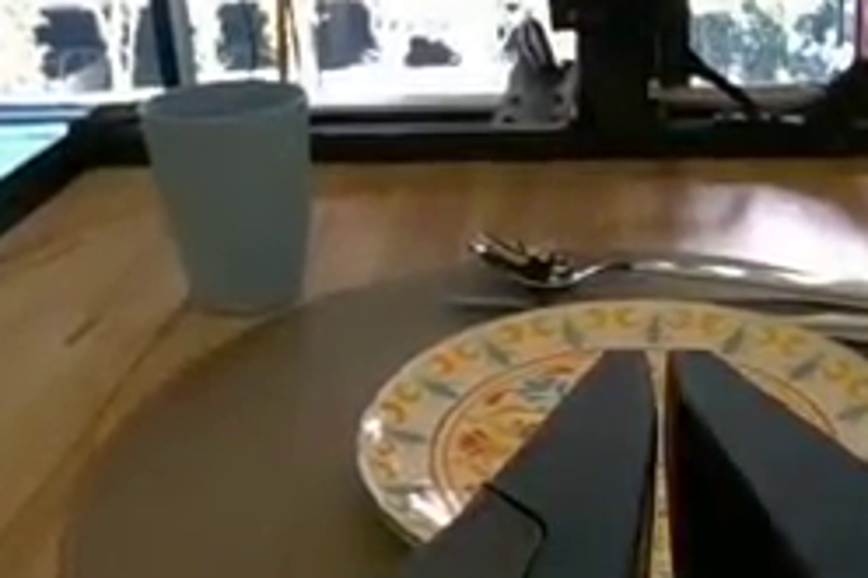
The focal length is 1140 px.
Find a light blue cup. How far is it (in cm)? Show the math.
Pixel: (232, 127)
Endpoints: (221, 86), (244, 313)
Size in pixels = √((244 − 221)² + (313 − 86)²) = 228 px
Physical size ≈ 11.5 cm
Distance = focal length × physical size ÷ size in pixels = 1140 × 11.5 ÷ 228 = 57.5 cm
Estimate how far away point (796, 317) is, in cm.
54.4
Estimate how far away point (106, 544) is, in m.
0.387
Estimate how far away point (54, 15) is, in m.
3.574
